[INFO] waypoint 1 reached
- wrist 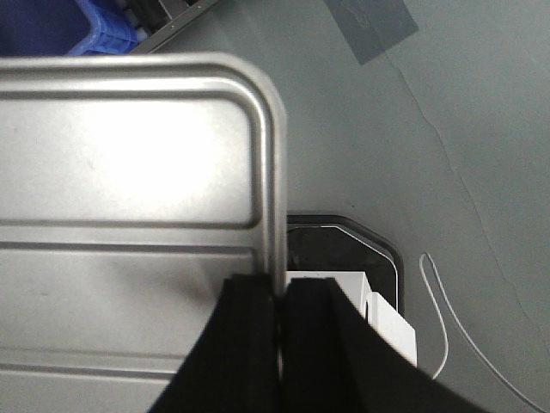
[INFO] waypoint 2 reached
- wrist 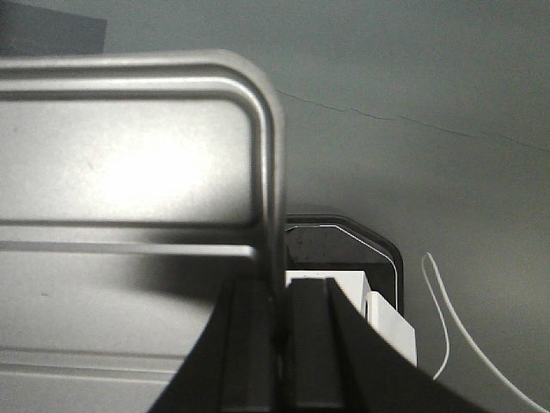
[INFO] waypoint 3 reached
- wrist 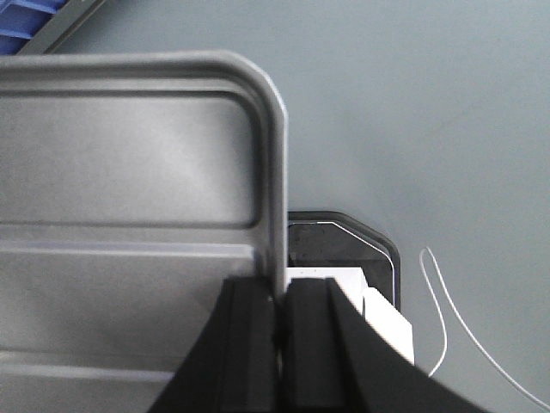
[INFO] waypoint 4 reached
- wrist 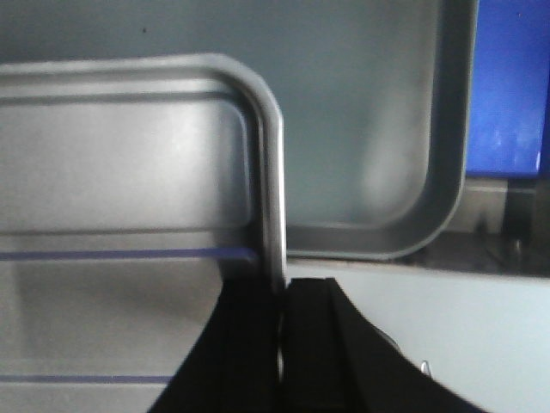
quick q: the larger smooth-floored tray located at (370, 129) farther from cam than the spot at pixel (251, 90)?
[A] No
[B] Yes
[B] Yes
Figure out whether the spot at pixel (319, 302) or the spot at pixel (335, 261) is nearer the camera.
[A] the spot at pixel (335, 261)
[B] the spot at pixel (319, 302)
[B] the spot at pixel (319, 302)
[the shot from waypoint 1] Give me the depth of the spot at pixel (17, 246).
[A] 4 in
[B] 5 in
[B] 5 in
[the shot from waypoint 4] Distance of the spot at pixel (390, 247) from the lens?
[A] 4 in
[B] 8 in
[B] 8 in
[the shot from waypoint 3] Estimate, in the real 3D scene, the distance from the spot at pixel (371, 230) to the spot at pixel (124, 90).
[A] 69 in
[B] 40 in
[B] 40 in
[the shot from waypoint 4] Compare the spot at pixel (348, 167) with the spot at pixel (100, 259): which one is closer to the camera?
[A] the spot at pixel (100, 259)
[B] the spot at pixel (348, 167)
[A] the spot at pixel (100, 259)
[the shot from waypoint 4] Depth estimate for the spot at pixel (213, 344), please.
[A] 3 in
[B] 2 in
[A] 3 in
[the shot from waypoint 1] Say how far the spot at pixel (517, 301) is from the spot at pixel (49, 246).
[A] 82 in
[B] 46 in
[B] 46 in
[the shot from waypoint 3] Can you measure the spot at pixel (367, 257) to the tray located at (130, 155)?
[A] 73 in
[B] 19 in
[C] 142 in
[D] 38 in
[D] 38 in
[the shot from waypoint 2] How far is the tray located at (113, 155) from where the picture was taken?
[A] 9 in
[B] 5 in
[B] 5 in
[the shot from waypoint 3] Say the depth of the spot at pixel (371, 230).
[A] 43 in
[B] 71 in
[A] 43 in
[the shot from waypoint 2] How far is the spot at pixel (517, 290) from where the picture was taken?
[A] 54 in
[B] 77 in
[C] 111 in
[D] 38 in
[D] 38 in
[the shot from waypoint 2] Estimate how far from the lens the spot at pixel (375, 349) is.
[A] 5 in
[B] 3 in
[B] 3 in
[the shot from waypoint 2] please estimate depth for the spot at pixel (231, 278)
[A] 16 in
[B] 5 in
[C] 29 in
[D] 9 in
[B] 5 in
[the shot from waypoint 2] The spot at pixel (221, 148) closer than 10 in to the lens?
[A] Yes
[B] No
[A] Yes
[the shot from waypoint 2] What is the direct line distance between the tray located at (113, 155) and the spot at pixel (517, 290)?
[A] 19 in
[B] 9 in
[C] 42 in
[C] 42 in
